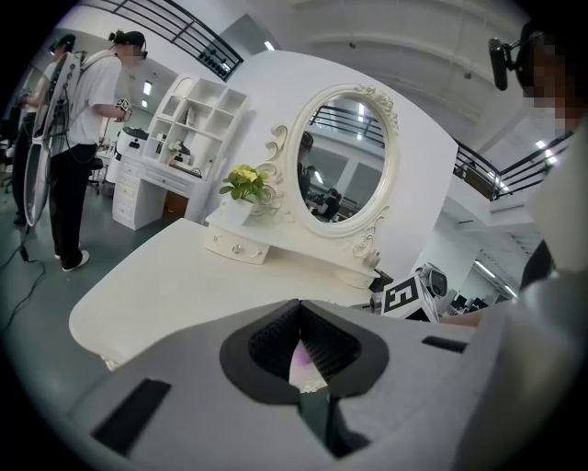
### Which of these two is further from the camera: the tabletop seen at (175, 286), the surface at (351, 121)?
1) the surface at (351, 121) 2) the tabletop seen at (175, 286)
1)

### At what distance from the camera does the surface at (239, 149) appear?
1) 1482 millimeters 2) 2356 millimeters 3) 932 millimeters
1)

### For this image, is the camera closer to the surface at (374, 128) or not, when compared with the surface at (385, 232)?
1) No 2) Yes
1)

### I want the one farther from the camera, the surface at (340, 160) or the surface at (331, 334).
1) the surface at (331, 334) 2) the surface at (340, 160)
2)

